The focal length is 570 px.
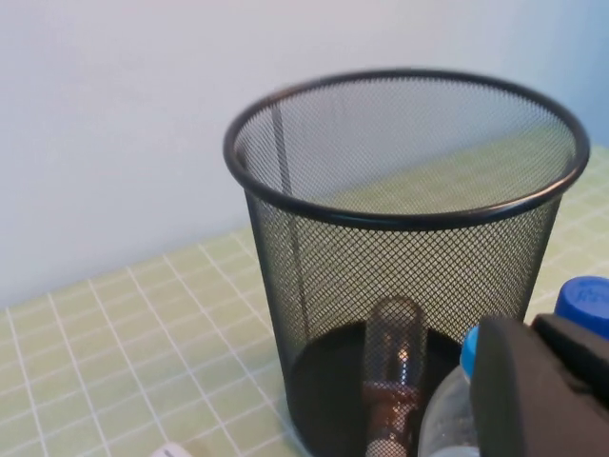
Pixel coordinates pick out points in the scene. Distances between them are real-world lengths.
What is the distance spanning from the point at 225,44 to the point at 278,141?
26.9 cm

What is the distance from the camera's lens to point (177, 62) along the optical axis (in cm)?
65.8

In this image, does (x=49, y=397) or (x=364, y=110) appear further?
(x=49, y=397)

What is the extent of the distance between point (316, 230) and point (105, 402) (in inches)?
13.74

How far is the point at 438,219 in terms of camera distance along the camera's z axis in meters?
0.297

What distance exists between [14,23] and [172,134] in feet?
0.670

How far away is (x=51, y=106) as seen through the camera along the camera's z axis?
24.38 inches

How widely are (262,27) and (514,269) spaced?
0.459 meters

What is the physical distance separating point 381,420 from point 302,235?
0.195 metres

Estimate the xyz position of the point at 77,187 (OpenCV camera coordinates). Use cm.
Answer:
(-26.2, -5.8, 67.9)

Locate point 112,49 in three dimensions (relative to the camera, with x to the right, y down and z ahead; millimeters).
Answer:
(-200, -199, 619)

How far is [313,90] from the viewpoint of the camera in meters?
0.465

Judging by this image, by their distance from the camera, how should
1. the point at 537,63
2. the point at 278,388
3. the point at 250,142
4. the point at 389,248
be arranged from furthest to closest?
the point at 537,63 → the point at 278,388 → the point at 250,142 → the point at 389,248

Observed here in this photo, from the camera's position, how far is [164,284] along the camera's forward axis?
72.3 centimetres

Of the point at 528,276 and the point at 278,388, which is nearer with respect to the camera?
the point at 528,276

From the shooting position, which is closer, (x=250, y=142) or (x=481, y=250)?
(x=481, y=250)

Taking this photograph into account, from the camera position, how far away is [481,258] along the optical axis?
0.332m

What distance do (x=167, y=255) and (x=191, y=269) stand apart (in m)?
0.054

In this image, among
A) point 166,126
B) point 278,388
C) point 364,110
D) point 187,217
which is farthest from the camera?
point 187,217

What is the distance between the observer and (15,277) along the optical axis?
69.8cm

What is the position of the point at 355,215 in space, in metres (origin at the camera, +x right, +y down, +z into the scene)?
(0.029, -0.011, 0.303)

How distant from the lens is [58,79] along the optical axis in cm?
60.8

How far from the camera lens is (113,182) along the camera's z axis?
2.289 feet
